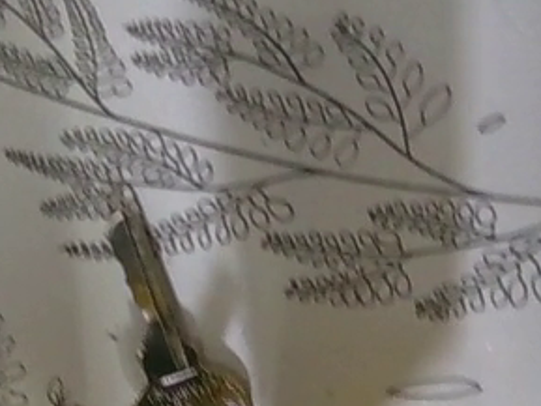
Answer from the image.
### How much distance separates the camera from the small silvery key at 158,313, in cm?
9.2 centimetres

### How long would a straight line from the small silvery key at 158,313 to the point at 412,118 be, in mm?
39 millimetres

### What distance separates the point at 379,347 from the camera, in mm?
93 millimetres

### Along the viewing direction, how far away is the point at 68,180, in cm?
8.9 centimetres

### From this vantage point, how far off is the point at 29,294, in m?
0.091 metres

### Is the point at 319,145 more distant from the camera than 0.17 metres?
No

